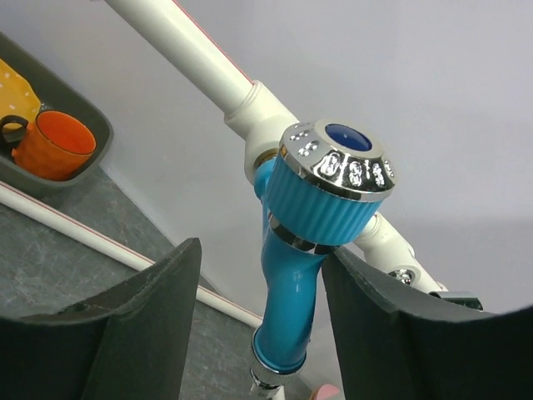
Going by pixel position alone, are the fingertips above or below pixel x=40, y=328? In the picture, the fingertips are above pixel x=40, y=328.
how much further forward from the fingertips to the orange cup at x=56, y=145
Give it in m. Estimated 0.281 m.
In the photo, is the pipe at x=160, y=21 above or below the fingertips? In the photo, the pipe at x=160, y=21 is above the fingertips.
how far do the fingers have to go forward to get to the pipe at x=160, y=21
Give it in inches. Still 3.8 in.
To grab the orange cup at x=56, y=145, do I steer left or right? I'm going with left.
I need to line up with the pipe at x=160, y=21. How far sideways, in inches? About 2.0 in left.
